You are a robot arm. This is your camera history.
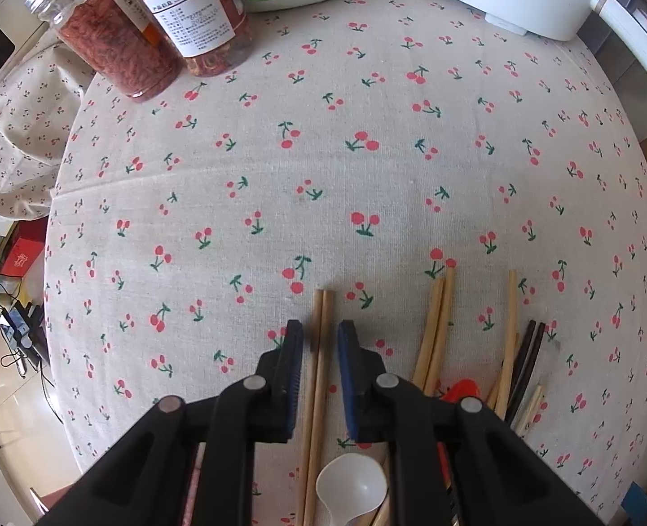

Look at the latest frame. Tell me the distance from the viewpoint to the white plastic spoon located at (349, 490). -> ~0.111 m
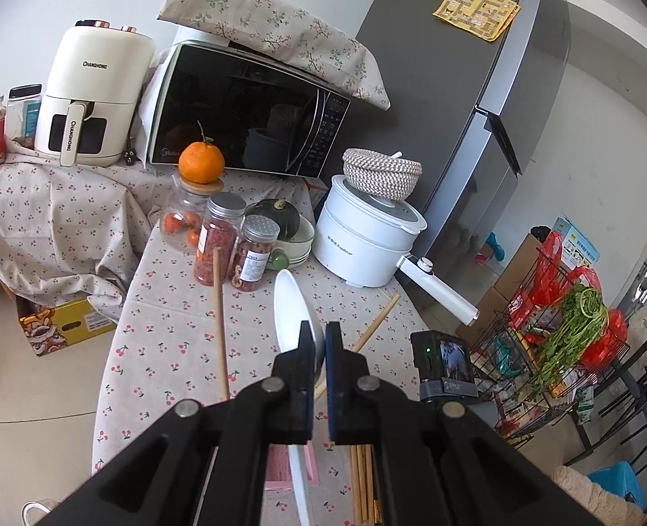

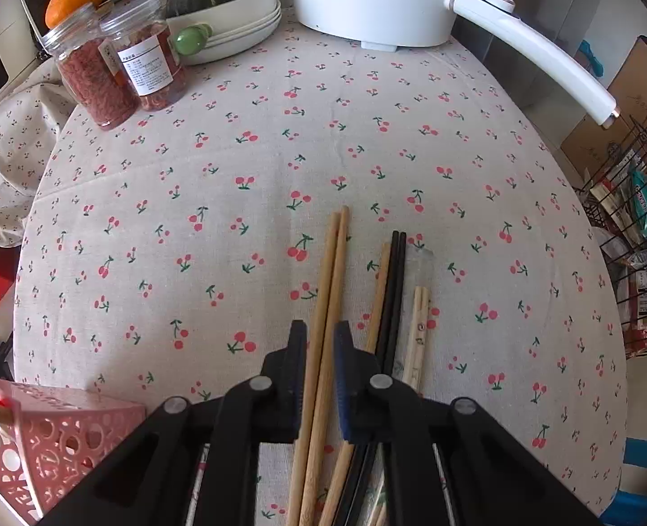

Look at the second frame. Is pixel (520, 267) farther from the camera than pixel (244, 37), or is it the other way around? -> Pixel (520, 267)
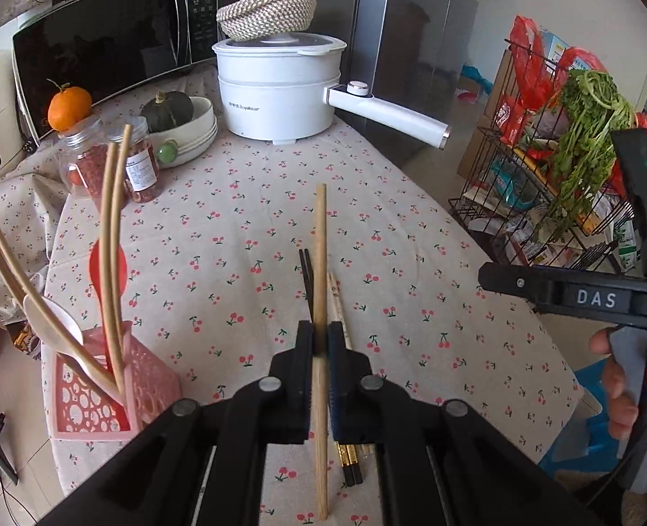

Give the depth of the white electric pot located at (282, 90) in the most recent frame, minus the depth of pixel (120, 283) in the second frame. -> -0.152 m
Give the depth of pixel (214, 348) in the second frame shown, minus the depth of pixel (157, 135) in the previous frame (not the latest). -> 0.138 m
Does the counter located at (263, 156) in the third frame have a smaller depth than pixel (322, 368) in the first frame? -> No
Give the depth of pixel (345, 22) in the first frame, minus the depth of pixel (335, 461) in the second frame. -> -0.121 m
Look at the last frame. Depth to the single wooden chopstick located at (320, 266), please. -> ~0.147 m
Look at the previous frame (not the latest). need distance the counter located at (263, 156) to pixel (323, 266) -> ~0.094 m
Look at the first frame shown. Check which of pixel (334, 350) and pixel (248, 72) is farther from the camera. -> Pixel (248, 72)
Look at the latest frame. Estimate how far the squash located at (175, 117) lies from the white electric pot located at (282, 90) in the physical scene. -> ~0.175 m
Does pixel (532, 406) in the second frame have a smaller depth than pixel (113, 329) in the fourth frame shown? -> No
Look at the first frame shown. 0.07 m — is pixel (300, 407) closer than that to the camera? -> No
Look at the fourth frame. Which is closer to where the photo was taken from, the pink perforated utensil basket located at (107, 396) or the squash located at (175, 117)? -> The pink perforated utensil basket
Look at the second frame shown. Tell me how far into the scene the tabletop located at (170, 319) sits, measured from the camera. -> ~0.337 m
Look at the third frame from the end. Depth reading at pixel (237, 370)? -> ~0.326 m
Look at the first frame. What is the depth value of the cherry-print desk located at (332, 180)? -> ~0.133 m
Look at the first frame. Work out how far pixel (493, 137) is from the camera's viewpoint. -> ~0.127 m
